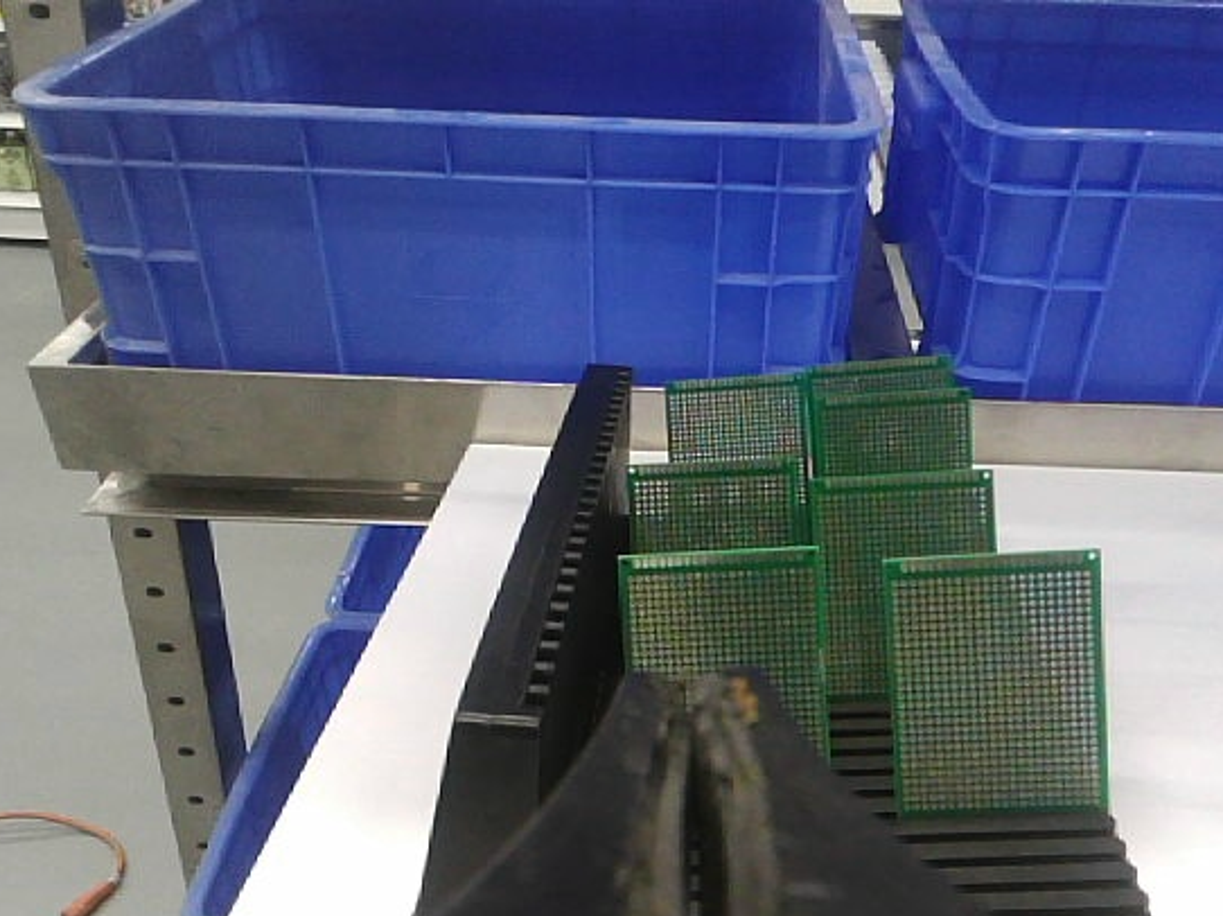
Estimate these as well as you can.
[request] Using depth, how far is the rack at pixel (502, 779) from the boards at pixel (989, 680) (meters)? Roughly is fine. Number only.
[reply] 0.14
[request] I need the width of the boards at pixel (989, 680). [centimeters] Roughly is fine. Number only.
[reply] 6
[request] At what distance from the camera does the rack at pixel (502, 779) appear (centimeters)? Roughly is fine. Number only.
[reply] 26
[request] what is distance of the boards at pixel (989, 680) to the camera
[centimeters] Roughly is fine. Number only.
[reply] 32
